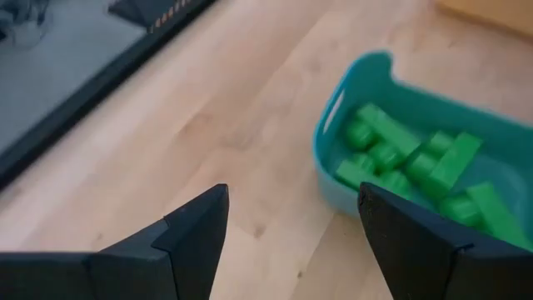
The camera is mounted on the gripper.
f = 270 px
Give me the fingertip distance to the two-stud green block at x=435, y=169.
My estimate: 18 cm.
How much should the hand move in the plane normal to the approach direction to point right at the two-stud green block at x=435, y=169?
Move the gripper 13 cm right and 4 cm down.
